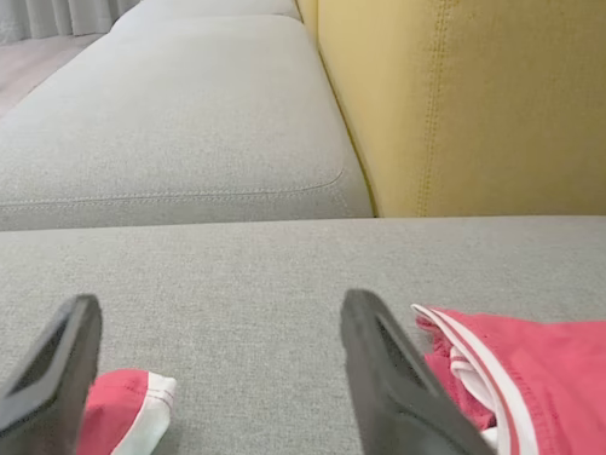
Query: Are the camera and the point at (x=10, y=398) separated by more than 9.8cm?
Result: No.
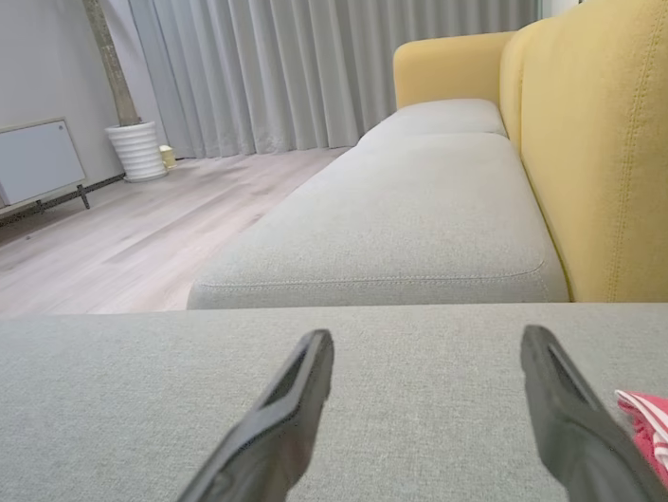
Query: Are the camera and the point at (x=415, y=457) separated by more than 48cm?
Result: No.
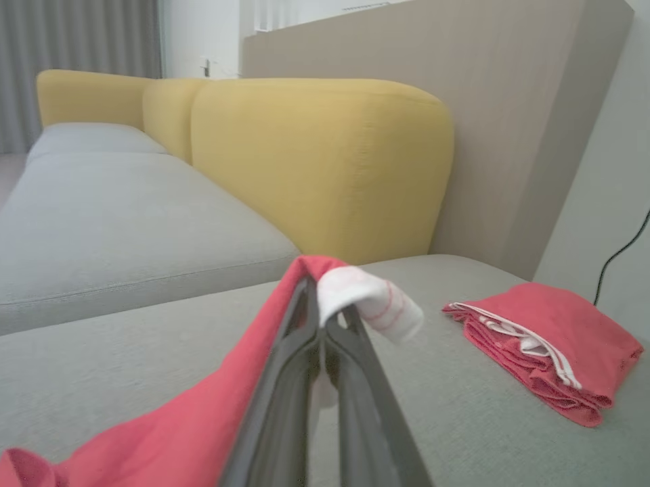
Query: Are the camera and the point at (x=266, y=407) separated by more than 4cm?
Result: Yes.
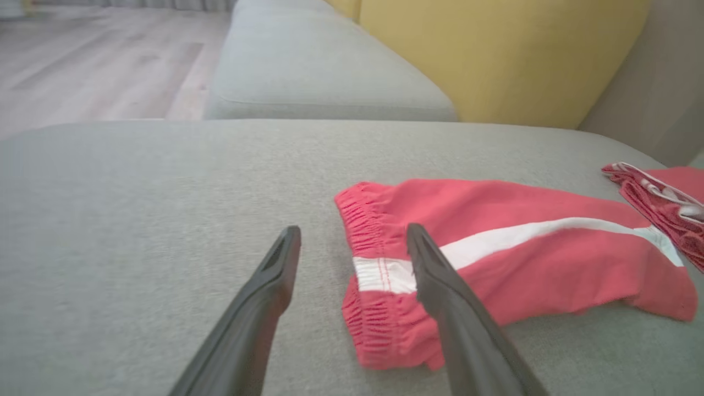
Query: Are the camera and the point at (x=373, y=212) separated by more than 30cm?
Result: No.
